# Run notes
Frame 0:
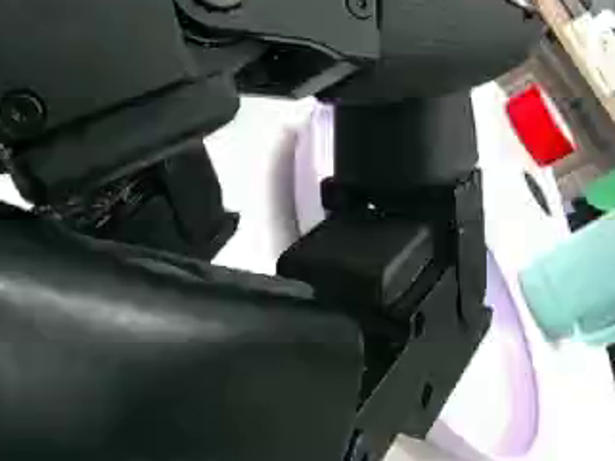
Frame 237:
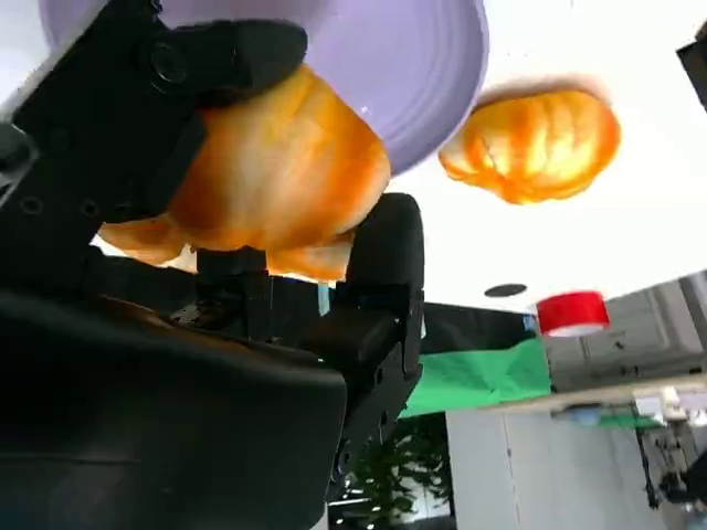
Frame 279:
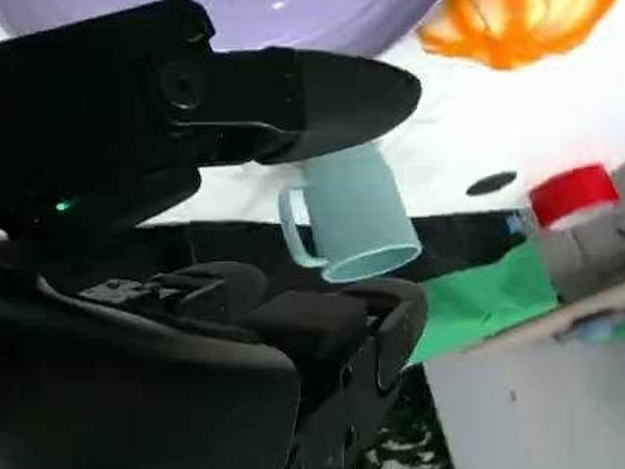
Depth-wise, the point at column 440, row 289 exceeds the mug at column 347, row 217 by 0.530 meters.
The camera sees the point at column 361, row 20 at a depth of 0.305 meters.
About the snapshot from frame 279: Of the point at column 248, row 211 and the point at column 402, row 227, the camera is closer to the point at column 402, row 227.
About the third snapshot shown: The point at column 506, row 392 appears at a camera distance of 2.450 meters.
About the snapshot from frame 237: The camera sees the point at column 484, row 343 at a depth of 0.943 meters.
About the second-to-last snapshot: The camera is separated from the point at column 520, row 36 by 0.221 meters.
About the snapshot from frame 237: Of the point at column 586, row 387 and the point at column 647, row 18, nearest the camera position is the point at column 647, row 18.
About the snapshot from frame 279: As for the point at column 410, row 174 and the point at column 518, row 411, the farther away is the point at column 518, row 411.
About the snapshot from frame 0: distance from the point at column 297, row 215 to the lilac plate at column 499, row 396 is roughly 0.153 meters
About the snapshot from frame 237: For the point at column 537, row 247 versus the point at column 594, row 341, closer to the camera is the point at column 537, row 247.
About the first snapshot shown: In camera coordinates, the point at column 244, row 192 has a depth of 0.312 meters.
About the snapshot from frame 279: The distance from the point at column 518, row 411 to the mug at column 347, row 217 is 2.243 meters.
